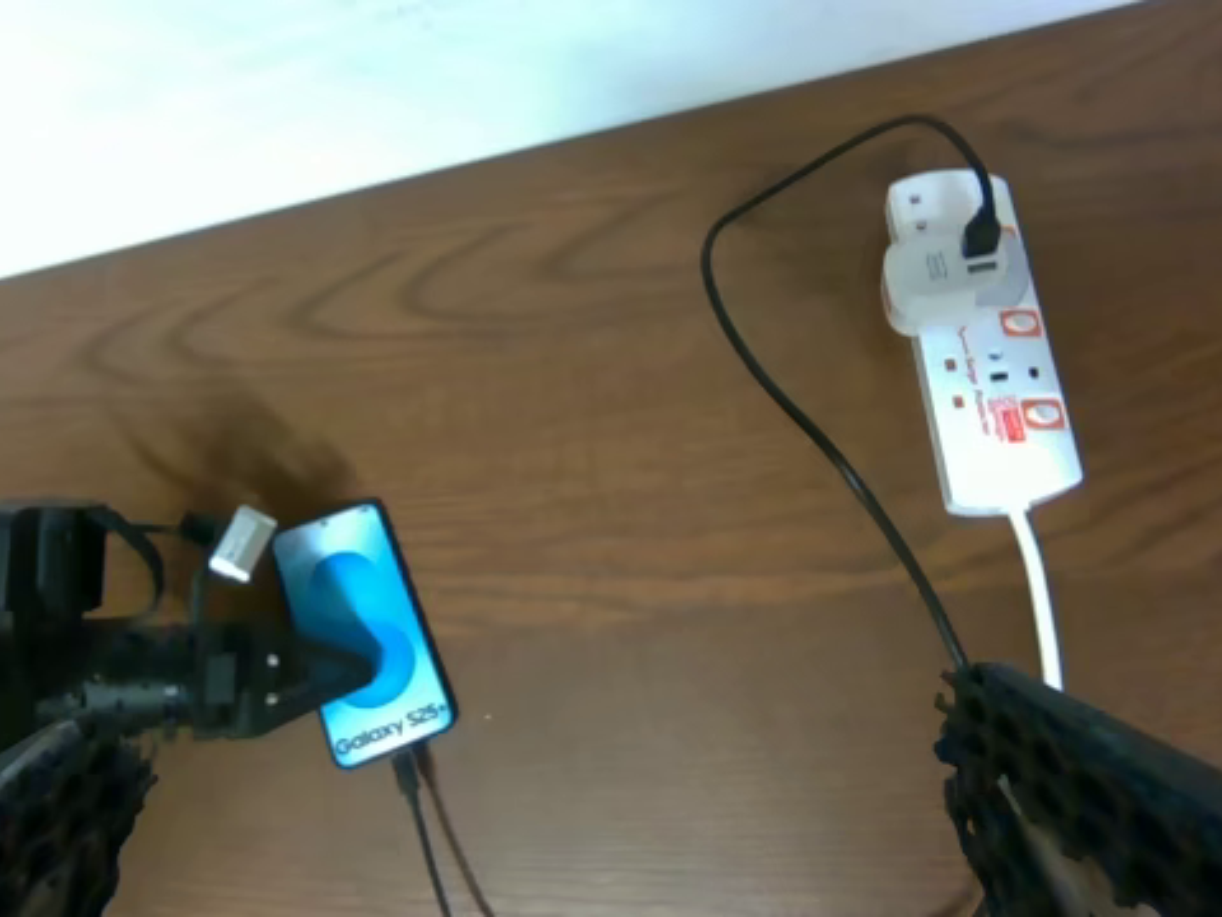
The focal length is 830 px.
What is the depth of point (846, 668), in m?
0.450
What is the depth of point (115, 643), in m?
0.445
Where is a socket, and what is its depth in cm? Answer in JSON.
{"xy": [986, 368], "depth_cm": 45.1}
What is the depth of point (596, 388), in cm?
54.4
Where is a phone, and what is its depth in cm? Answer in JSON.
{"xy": [347, 584], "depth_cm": 54.0}
